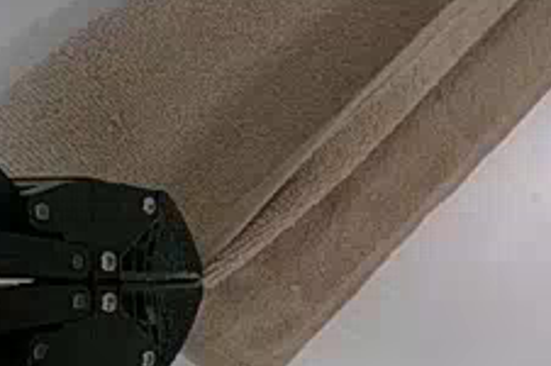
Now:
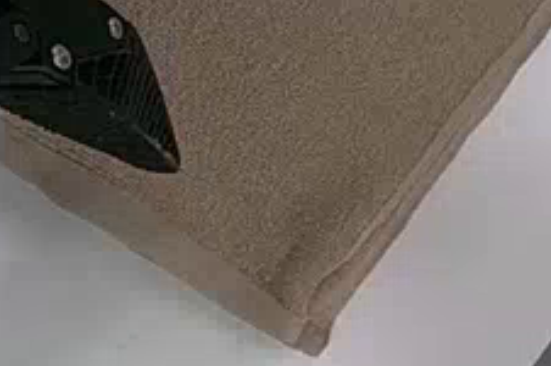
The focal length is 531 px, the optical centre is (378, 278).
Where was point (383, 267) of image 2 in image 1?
[335, 336]
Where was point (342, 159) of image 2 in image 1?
[305, 231]
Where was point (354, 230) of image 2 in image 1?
[310, 297]
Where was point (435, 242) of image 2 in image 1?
[387, 319]
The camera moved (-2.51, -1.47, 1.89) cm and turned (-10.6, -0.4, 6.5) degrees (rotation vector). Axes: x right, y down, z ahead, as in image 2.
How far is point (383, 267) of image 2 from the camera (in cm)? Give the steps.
Same point in image 1: (335, 336)
Lens distortion: small
With the camera's turn undone = (335, 336) rotated by (10.6, 0.4, -6.5) degrees = (340, 242)
Parallax in x = 340 − 383 = -43 px
Pixels from centre = 340 − 378 = -38 px
Depth = (focal length × move right − pixels from centre × move ahead) ÷ parallax = (531 × (-2.51) − (-38) × 1.89) ÷ (-43) = (-1332.81 − (-71.82)) ÷ (-43) = -1260.99 ÷ (-43) = 29.3 cm
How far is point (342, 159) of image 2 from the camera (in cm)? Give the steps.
Same point in image 1: (305, 231)
Lens distortion: small
With the camera's turn undone = (305, 231) rotated by (10.6, 0.4, -6.5) degrees = (296, 138)
Parallax in x = 296 − 342 = -46 px
Pixels from centre = 296 − 378 = -82 px
Depth = (focal length × move right − pixels from centre × move ahead) ÷ parallax = (531 × (-2.51) − (-82) × 1.89) ÷ (-46) = (-1332.81 − (-154.98)) ÷ (-46) = -1177.83 ÷ (-46) = 25.6 cm
